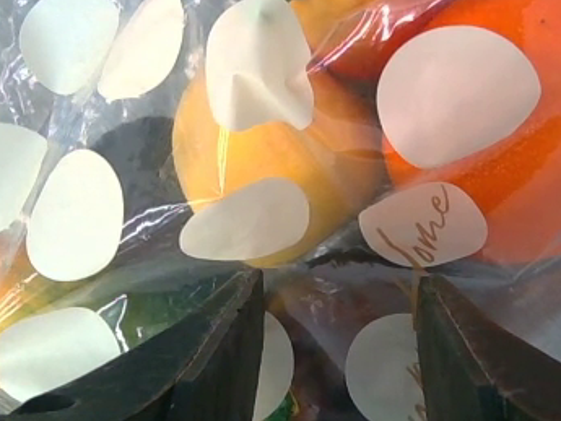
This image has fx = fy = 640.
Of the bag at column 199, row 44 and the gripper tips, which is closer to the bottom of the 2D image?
The gripper tips
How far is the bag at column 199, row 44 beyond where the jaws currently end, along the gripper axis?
26 mm
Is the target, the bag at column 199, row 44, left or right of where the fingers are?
Left
